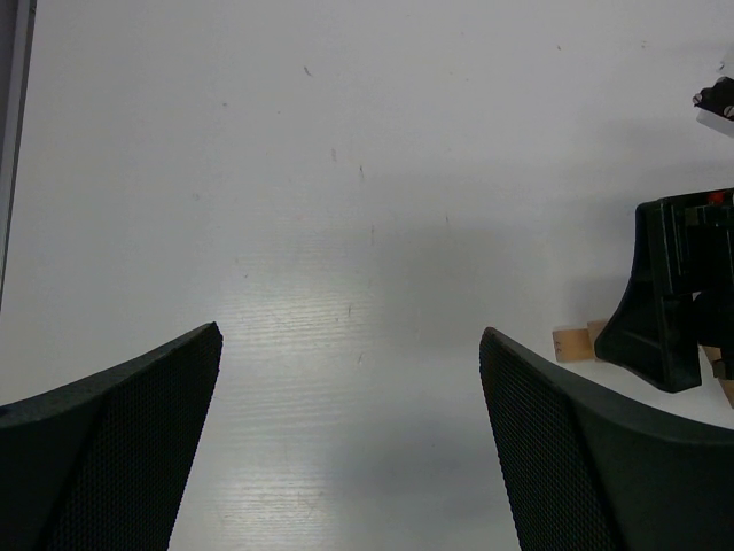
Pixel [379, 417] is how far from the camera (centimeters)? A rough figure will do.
35
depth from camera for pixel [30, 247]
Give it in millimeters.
375
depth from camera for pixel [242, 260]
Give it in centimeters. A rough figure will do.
37
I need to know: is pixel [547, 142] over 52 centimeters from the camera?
no
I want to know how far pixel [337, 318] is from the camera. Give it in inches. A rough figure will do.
14
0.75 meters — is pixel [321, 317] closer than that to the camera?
yes
